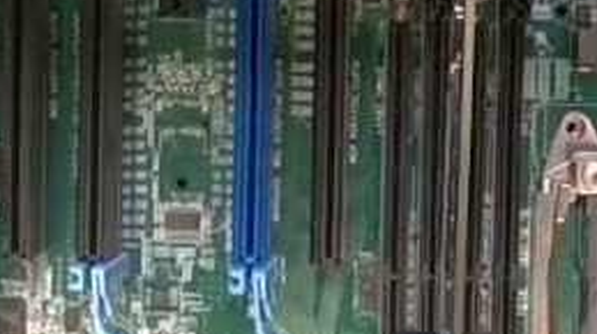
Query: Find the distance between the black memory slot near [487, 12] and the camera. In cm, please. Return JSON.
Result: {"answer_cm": 24.6}
